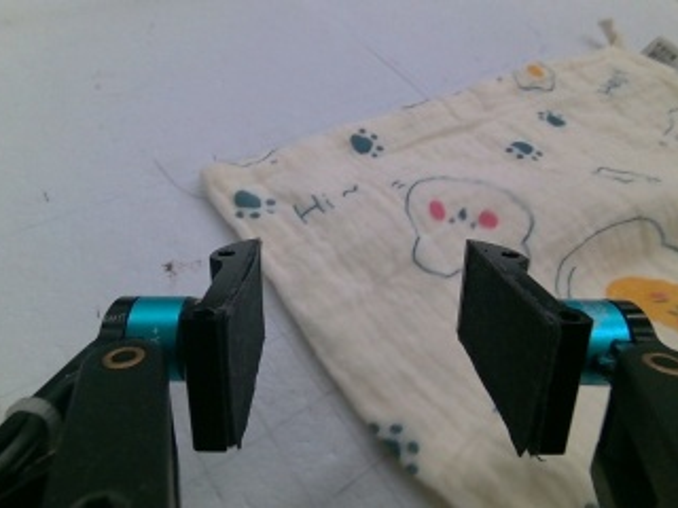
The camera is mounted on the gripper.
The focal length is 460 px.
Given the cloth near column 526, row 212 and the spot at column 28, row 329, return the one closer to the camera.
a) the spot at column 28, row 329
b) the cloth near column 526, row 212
a)
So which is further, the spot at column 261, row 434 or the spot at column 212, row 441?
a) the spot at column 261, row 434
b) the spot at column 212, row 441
a)
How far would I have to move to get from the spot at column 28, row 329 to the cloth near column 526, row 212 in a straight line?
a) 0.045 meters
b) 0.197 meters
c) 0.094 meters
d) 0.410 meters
b)
